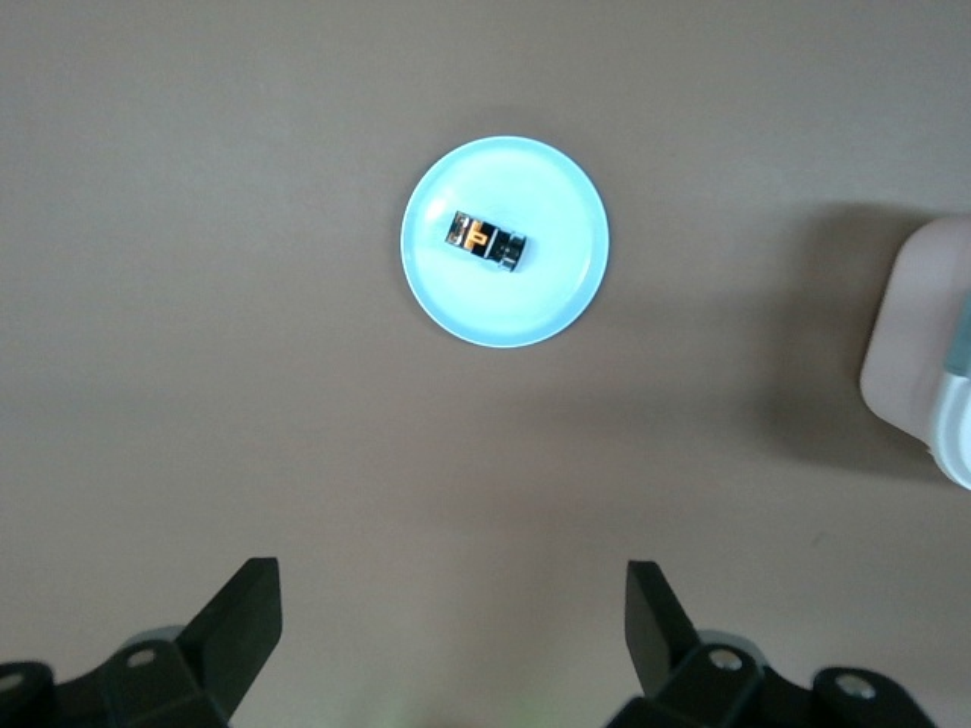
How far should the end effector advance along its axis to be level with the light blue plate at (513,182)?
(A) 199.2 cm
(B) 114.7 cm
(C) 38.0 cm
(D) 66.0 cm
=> C
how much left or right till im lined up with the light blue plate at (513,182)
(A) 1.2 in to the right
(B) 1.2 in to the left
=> A
